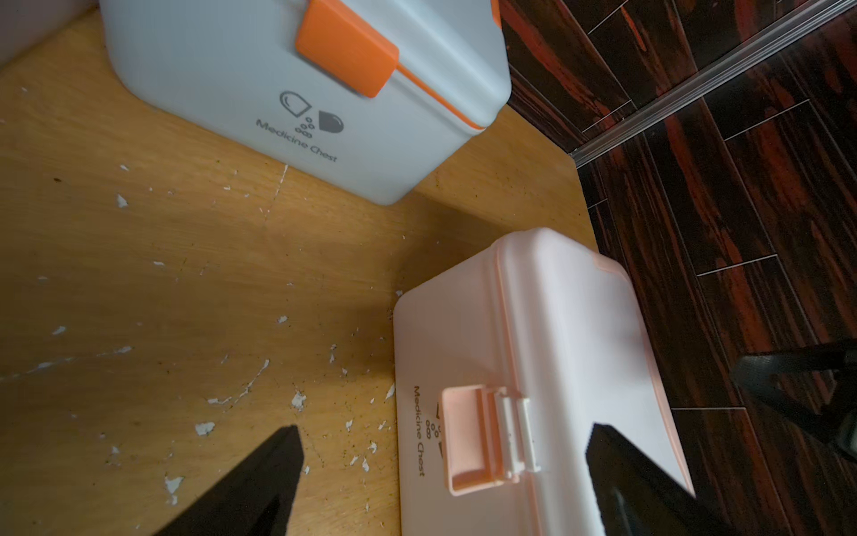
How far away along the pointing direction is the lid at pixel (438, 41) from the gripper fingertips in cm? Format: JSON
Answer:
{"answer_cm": 13.6}
